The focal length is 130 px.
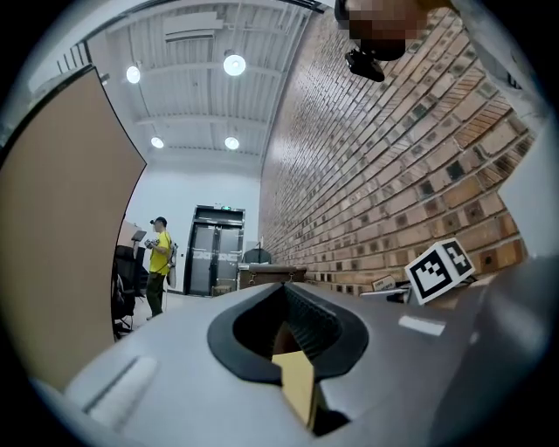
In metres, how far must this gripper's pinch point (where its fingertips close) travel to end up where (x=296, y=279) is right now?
0.70

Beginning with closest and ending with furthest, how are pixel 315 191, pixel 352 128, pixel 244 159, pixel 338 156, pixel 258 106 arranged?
pixel 352 128, pixel 338 156, pixel 315 191, pixel 258 106, pixel 244 159

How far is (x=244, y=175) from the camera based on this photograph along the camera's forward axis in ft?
16.12

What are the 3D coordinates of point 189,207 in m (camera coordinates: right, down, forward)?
(-3.076, -0.476, 3.956)

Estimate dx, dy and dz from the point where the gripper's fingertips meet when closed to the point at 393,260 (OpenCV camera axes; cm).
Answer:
(37.9, 8.2, 25.1)

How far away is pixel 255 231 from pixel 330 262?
12.687ft

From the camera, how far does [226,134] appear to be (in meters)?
4.14

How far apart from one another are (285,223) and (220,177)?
163.69 inches

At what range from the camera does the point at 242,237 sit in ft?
13.92

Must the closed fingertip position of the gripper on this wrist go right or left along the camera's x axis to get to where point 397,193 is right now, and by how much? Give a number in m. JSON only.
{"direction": "right", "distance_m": 0.400}

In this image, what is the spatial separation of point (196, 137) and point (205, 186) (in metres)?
1.99

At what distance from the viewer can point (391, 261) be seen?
14.43 inches

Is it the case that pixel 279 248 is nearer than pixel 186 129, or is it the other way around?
pixel 279 248

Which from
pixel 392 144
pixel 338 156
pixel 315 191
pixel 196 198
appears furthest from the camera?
pixel 196 198

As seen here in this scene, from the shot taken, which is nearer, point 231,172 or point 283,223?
point 283,223

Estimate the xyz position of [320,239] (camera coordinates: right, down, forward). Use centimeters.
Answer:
(25.9, 11.8, 82.0)

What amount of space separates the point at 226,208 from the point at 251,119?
3.16 metres

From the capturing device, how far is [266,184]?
3.38 metres

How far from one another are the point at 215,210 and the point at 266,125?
130.66 inches

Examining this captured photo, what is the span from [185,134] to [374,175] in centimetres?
591.8

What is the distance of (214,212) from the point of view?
423.8 centimetres

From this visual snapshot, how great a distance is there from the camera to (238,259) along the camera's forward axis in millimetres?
4023

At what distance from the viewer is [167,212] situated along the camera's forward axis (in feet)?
11.91

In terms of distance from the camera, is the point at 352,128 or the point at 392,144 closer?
the point at 392,144

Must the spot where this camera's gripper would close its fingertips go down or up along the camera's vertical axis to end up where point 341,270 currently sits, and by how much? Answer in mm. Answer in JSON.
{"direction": "down", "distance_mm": 193}

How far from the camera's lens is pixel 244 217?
444.2cm

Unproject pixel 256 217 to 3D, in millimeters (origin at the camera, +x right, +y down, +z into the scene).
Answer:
(-847, -123, 4558)
